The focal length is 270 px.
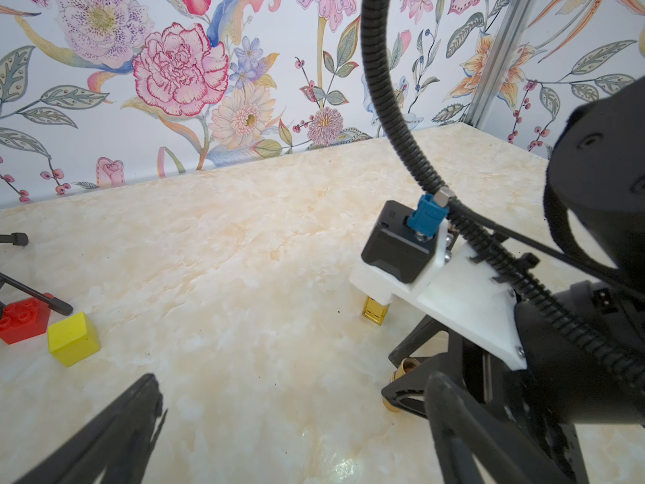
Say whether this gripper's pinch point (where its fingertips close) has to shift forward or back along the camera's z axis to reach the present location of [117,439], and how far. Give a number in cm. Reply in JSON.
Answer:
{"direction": "back", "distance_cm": 2.7}

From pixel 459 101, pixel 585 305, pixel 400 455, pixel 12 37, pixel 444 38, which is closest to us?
pixel 585 305

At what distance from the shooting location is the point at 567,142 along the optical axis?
0.344 ft

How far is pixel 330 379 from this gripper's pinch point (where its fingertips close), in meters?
0.18

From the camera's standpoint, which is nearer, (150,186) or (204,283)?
(204,283)

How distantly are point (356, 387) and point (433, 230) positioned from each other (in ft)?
0.58

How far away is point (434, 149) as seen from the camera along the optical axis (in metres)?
0.65

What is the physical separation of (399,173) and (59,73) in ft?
1.93

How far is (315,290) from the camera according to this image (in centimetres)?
33.1

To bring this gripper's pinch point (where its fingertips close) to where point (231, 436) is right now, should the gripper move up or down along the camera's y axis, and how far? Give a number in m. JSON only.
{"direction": "down", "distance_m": 0.100}

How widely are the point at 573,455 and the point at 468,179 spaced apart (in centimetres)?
49.4

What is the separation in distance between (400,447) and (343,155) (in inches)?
19.47

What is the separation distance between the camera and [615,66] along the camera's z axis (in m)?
0.58

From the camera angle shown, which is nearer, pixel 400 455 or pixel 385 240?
pixel 385 240

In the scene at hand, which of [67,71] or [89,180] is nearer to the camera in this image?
[67,71]

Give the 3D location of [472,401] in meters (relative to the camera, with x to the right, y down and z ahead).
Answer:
(0.042, 0.043, 0.085)

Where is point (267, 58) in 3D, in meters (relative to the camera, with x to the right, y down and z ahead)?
(-0.104, -0.319, 0.489)

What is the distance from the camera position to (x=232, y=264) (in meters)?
0.35

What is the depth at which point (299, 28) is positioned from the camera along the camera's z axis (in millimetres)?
486

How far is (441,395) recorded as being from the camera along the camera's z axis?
0.09 meters

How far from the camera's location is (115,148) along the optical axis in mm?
449

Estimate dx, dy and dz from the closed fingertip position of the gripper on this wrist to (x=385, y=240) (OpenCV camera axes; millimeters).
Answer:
(41, -49, 43)

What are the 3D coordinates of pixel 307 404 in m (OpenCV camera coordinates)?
(-0.015, 0.133, 0.242)

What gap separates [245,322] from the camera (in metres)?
0.29

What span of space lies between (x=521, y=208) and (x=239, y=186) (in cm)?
48.6

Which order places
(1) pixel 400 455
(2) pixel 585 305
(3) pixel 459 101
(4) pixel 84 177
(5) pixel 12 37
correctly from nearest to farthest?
(2) pixel 585 305, (1) pixel 400 455, (5) pixel 12 37, (4) pixel 84 177, (3) pixel 459 101

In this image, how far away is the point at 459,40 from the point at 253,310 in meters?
0.75
